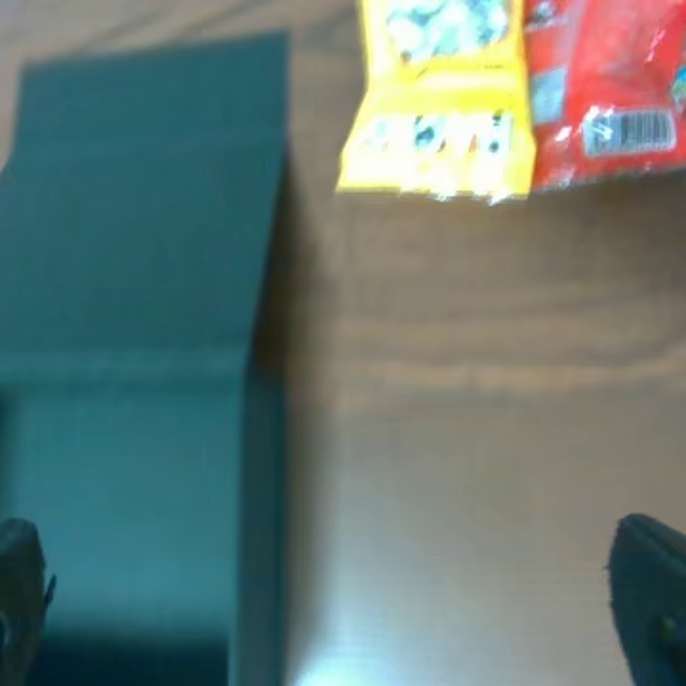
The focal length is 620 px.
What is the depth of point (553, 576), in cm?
32.3
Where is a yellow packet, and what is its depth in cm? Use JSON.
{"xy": [441, 143], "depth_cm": 35.3}
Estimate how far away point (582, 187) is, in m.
0.36
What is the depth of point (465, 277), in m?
0.36
